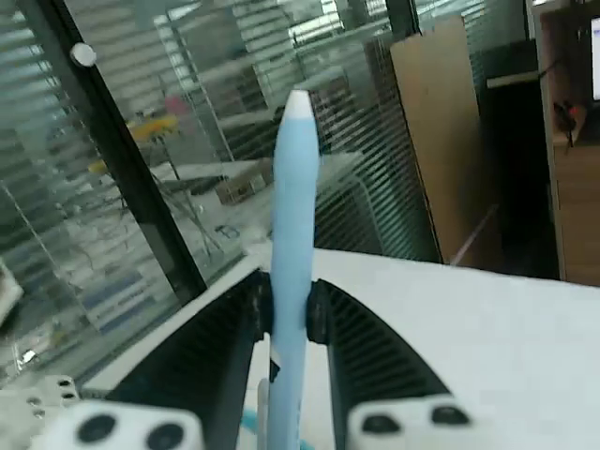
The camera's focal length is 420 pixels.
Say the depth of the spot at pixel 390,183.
1198 millimeters
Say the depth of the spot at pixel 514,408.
404 millimeters
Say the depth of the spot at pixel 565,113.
1056 millimeters
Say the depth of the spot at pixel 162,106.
798 millimeters
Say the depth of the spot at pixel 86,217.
733 millimeters
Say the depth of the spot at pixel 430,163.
1230 millimeters
